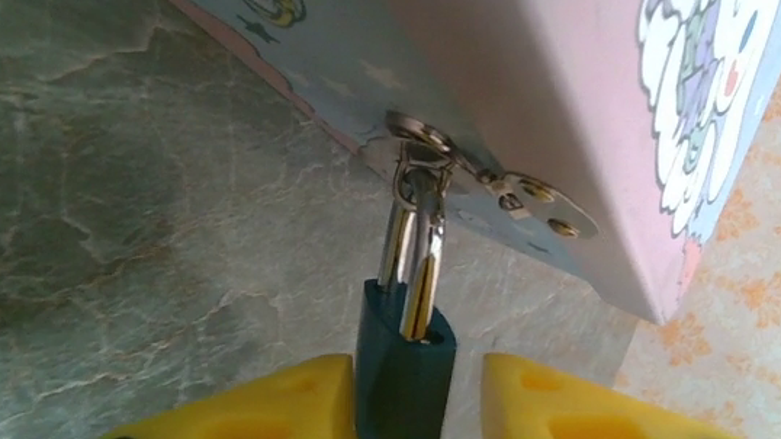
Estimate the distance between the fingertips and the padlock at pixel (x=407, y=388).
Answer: 0.011m
